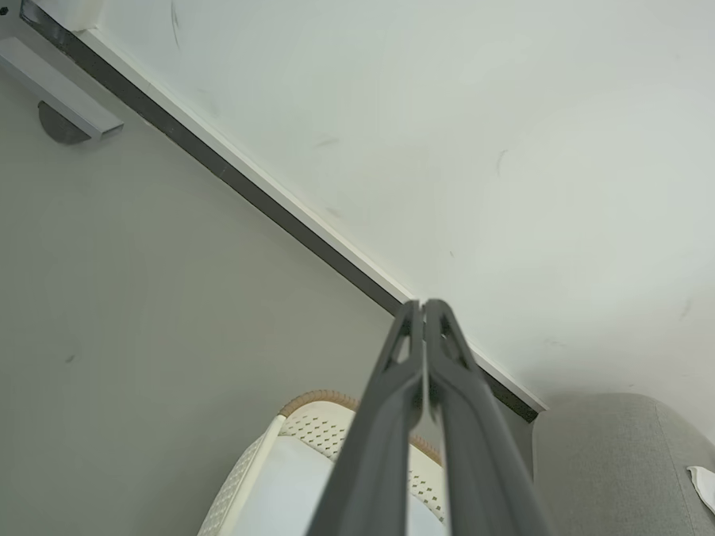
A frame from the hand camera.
(1) Find the depth of pixel (132, 312).
Solution: 51.7 cm
(2) Which of pixel (179, 105) and pixel (263, 473) is at the front, depth-wise?
Solution: pixel (263, 473)
(3) Is it pixel (482, 332) or pixel (50, 143) that's closer to the camera?
Solution: pixel (50, 143)
(4) Pixel (365, 204) is how far from the camera?
Solution: 67.4 cm
(5) What's the distance from my viewpoint to pixel (208, 179)?
Solution: 70.8 cm
